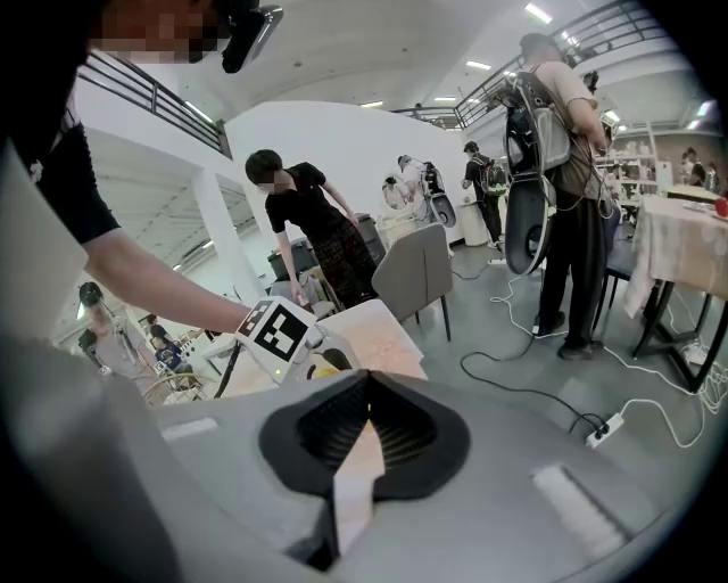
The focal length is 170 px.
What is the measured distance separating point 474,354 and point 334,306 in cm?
102.1

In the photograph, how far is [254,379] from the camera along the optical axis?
0.401m

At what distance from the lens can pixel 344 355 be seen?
0.884 ft

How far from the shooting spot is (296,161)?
221.1cm

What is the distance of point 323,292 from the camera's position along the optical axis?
57.88 inches

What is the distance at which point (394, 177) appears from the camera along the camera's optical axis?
252.8 cm

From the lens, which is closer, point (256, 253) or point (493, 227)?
point (493, 227)

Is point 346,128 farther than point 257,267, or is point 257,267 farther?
point 257,267

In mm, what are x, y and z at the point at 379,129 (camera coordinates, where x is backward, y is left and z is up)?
(-2283, -172, 2575)

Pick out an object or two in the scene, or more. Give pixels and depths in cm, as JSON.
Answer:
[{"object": "grey chair", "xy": [415, 273], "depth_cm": 74.1}]

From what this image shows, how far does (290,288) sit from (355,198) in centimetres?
182.9

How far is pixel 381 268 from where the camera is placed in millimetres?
688

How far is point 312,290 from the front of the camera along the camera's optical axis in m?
1.473

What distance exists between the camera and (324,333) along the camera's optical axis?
253mm

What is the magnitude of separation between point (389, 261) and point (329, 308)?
766 millimetres

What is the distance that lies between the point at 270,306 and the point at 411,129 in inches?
141.58

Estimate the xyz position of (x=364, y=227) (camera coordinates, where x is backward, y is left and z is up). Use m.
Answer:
(-1.956, 0.051, 0.671)
